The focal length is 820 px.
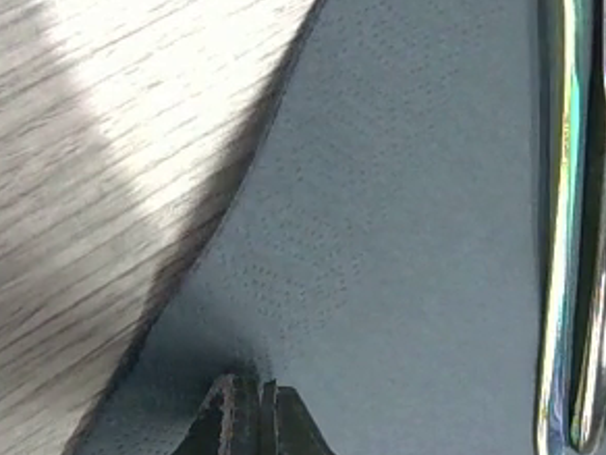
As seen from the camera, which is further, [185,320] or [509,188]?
[509,188]

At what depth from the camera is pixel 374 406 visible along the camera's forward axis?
6.90 inches

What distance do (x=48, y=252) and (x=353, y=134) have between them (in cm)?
5.5

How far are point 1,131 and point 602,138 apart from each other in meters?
0.123

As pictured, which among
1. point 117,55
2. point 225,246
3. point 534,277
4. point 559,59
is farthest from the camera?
point 534,277

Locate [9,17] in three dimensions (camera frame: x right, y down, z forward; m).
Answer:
(-0.037, -0.026, 0.103)

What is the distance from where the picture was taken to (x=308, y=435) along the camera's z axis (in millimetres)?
111

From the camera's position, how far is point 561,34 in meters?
0.159

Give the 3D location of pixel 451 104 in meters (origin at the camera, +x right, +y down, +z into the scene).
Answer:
(0.027, -0.022, 0.151)

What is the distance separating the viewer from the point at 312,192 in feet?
0.463

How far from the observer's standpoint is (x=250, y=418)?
0.389 ft

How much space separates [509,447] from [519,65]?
0.349ft

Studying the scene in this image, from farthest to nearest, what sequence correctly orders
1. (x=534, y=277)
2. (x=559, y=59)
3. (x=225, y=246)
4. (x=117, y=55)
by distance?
(x=534, y=277), (x=559, y=59), (x=225, y=246), (x=117, y=55)

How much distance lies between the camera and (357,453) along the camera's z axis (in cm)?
17.9

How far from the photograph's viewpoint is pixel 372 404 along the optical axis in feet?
0.573

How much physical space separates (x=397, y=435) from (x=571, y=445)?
7.3cm

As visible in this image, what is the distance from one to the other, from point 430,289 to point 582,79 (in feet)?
0.168

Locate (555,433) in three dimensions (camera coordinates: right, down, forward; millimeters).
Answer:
(69, 56, 221)

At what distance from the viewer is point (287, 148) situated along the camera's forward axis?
0.135 meters

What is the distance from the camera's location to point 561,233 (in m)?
0.183

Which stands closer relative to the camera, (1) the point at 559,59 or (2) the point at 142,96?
(2) the point at 142,96

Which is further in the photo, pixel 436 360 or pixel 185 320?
pixel 436 360

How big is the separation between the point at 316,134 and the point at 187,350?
43 millimetres
